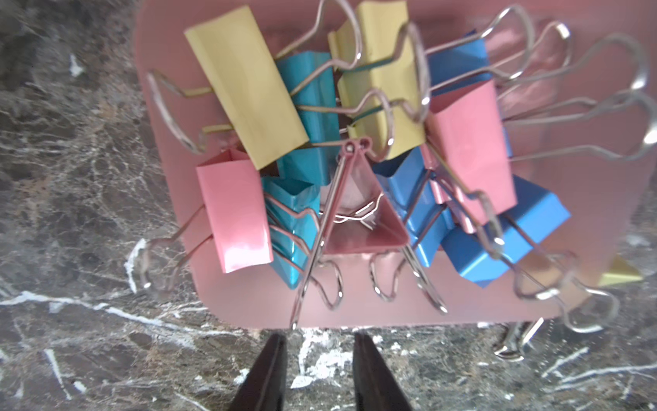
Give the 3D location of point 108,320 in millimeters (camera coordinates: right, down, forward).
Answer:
(-156, 76, 180)

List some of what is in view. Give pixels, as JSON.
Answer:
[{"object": "pink clip", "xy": [359, 219]}, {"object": "binder clips", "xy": [378, 130]}]

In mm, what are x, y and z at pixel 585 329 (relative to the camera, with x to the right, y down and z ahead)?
(180, 81, 190)

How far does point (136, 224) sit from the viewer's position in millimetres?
152

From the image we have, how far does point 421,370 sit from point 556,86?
0.635 ft

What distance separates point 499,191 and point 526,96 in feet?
0.18

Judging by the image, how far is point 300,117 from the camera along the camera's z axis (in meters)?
0.11

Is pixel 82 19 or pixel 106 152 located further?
pixel 106 152

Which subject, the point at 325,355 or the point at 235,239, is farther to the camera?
the point at 325,355

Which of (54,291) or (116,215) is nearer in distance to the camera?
(116,215)

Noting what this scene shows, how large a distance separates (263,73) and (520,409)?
30.6 centimetres

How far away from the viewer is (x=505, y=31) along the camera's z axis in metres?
0.12

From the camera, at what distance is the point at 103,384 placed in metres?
0.21

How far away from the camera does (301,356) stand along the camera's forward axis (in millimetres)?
197

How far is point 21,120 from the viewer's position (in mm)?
127

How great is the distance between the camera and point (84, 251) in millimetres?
158

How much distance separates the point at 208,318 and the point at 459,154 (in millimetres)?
181

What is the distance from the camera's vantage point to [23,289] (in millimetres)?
168
